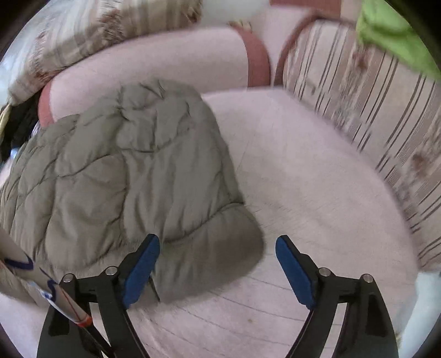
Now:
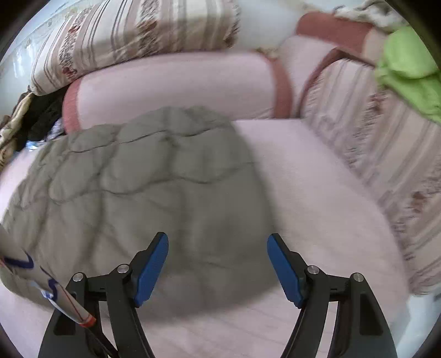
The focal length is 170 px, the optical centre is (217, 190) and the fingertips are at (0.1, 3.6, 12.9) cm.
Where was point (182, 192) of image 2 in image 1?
[124, 164]
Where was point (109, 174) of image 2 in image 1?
[60, 159]
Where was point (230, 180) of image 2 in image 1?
[176, 144]
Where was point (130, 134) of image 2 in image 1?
[87, 118]
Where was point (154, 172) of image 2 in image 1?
[98, 149]
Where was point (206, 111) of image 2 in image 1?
[163, 81]
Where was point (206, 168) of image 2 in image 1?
[153, 137]
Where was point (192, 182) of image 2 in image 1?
[136, 153]
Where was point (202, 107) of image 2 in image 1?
[159, 79]
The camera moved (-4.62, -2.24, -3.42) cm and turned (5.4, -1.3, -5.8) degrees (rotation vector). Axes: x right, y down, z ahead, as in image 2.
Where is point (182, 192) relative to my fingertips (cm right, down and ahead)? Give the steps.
Same point in image 1: (124, 164)
Lens distortion: too large to triangulate
Depth ≈ 17.6 cm
Right of the camera = (x − centre x) × depth ÷ focal length = (182 − 217) × 17.6 ÷ 170 = -3.6 cm
Down from the camera = (y − centre y) × depth ÷ focal length = (192 − 190) × 17.6 ÷ 170 = 0.2 cm
Offset = (right, down, depth) − fingertips = (-3.6, 0.2, 17.6) − (0.1, 3.6, 12.9) = (-3.7, -3.4, 4.7) cm
Between the fingers? no
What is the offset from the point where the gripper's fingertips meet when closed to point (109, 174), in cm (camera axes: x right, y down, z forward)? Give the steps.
Same point in image 1: (60, 159)
Lens distortion: too large to triangulate
Depth ≈ 17.7 cm
Right of the camera ≈ -13.3 cm
Down from the camera ≈ -1.9 cm
Offset = (right, down, depth) − fingertips = (-13.3, -1.9, 17.7) − (0.1, 3.6, 12.9) = (-13.4, -5.5, 4.8) cm
Between the fingers? no
